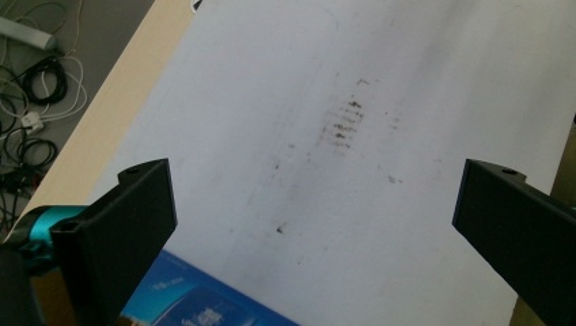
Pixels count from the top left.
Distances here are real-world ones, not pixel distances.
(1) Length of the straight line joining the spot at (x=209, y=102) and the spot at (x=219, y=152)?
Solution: 7.2 centimetres
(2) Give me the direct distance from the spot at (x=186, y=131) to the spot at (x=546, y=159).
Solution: 43.5 centimetres
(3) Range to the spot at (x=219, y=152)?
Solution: 37.6 centimetres
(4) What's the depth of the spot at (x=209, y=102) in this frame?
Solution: 39.3 centimetres
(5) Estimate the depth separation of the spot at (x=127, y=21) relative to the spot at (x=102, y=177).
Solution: 86.6 centimetres
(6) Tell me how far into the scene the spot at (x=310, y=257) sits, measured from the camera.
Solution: 33.6 centimetres
